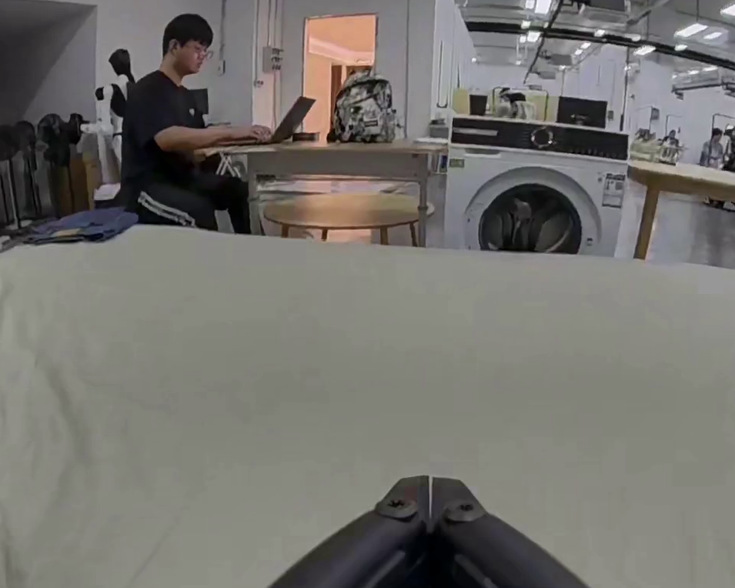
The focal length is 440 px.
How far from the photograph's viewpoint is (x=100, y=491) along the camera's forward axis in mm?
314

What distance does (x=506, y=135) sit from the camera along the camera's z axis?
4.114ft

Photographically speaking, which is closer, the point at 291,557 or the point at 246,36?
the point at 291,557

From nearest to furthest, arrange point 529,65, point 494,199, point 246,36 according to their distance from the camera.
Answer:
point 494,199
point 246,36
point 529,65

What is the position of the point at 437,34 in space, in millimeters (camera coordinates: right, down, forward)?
(942, -3887, 5746)

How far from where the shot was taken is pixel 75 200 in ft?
13.536

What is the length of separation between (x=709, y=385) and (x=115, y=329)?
0.797m

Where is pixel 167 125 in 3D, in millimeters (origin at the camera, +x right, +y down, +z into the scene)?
(-834, -673, 1605)

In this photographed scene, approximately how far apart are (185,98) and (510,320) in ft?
5.883

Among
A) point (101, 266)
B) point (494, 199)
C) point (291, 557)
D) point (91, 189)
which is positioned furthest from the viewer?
point (91, 189)

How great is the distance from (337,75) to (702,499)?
7319 mm

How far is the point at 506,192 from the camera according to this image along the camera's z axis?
1.336 m

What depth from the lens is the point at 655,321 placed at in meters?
0.576

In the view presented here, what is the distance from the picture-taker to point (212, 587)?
0.246 metres

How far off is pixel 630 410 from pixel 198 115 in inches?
82.13

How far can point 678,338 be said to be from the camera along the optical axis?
20.51 inches

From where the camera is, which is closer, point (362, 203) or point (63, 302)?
point (63, 302)

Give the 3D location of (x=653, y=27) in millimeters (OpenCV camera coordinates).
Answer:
(5119, -5027, 5920)

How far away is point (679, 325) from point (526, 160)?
0.845m

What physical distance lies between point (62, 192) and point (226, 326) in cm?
479.9

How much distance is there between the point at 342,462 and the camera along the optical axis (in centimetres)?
36.2

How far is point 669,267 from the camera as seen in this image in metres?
0.804

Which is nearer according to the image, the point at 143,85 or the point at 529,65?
the point at 143,85
